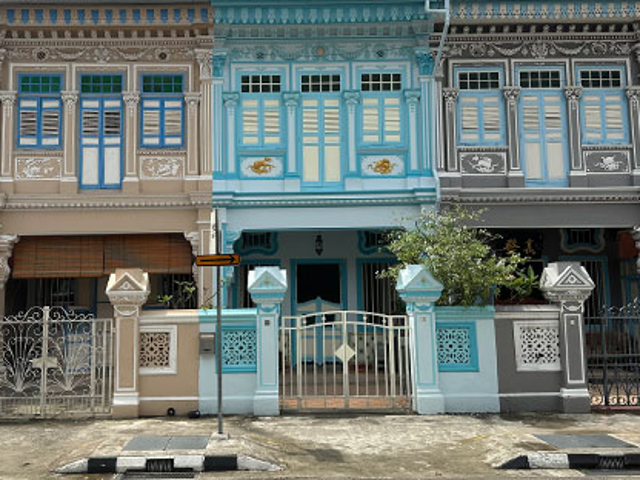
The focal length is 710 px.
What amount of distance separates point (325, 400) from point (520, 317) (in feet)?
10.1

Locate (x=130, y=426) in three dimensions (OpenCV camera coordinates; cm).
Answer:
(-250, 246, 929)

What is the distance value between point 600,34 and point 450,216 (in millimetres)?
5271

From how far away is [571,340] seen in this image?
10.6 metres

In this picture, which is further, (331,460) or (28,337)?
(28,337)

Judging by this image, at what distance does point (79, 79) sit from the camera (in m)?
14.0

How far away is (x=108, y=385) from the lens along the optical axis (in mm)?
10297

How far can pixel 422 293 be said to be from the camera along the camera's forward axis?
10411 millimetres

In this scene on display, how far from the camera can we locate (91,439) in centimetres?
854

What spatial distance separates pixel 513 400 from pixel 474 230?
357cm

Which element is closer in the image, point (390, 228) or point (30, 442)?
point (30, 442)

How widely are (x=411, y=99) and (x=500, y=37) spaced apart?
220cm

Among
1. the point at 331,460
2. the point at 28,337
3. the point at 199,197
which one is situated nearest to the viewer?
the point at 331,460

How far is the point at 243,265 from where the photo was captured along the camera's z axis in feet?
52.3

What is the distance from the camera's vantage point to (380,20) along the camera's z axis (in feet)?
46.3

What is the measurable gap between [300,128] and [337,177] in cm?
124

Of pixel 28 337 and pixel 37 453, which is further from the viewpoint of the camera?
pixel 28 337

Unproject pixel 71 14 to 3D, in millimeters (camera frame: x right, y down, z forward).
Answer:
(-4898, -4449, 13587)

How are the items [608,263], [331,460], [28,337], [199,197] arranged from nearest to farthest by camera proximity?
[331,460]
[28,337]
[199,197]
[608,263]

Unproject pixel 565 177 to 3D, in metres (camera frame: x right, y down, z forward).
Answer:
(4.87, -1.25, 14.65)

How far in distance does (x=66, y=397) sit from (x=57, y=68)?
7.15 metres

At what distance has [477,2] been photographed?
14.1 meters

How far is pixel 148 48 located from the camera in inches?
554
